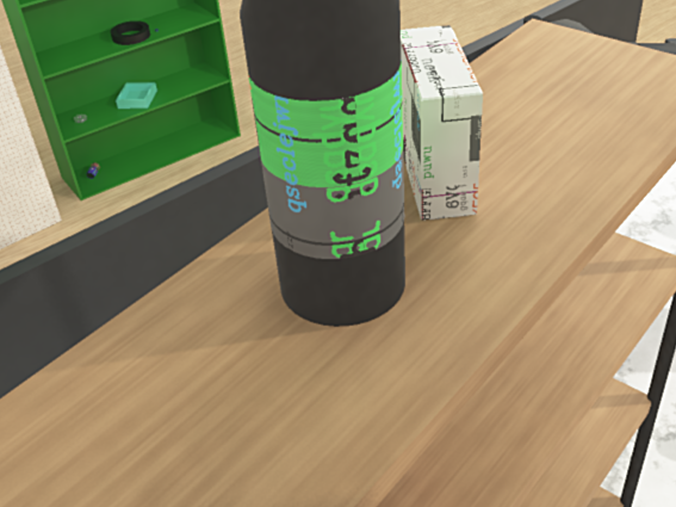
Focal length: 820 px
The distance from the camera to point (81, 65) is 224.5 cm.
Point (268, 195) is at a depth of 34.5 cm.
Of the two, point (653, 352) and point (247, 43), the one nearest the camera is point (247, 43).
